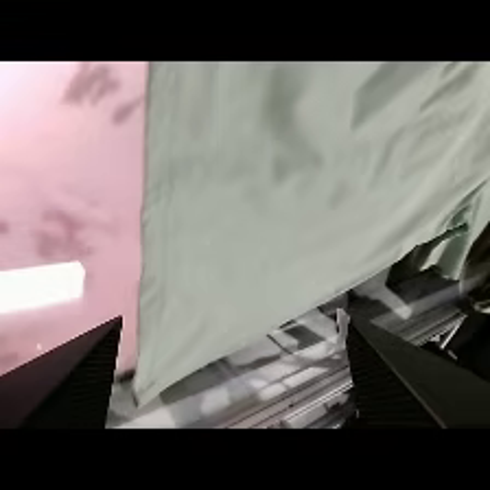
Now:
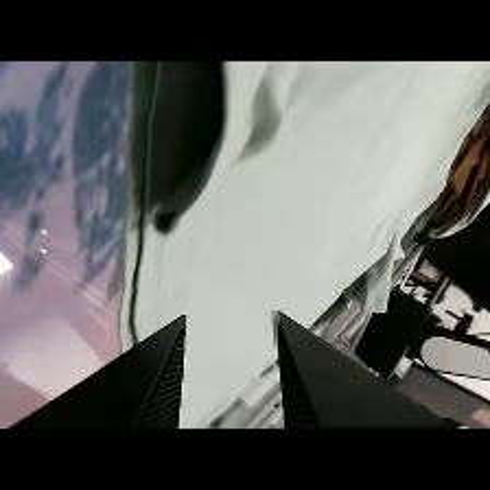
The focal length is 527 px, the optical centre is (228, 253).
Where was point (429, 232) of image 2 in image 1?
[471, 306]
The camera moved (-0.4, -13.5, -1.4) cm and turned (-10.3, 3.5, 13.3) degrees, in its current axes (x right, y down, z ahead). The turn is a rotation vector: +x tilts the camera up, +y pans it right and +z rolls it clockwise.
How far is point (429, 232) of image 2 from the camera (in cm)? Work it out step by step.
Match in image 1: (471, 306)
Lens distortion: small
With the camera's turn undone = (471, 306) rotated by (10.3, -3.5, -13.3) degrees = (429, 159)
Shift in y = 159 - 232 = -73 px
Pixels from centre = 159 - 253 = -94 px
Depth = (focal length * move down - pixels from centre * move ahead) / shift = (527 * (-13.5) - (-94) * (-1.4)) / (-73) = (-7114.5 - 131.6) / (-73) = -7246.1 / (-73) = 99.3 cm
